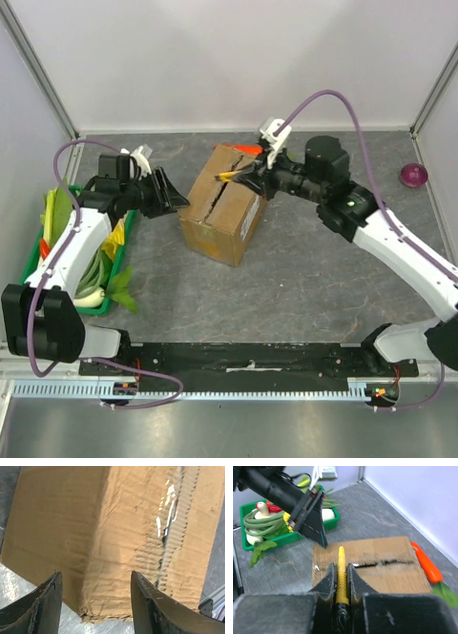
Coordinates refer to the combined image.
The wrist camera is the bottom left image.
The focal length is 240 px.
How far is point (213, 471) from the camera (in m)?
0.223
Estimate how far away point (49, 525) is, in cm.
19.4
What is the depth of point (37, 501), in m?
0.218
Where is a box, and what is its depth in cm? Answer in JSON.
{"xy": [120, 502], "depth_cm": 15.8}
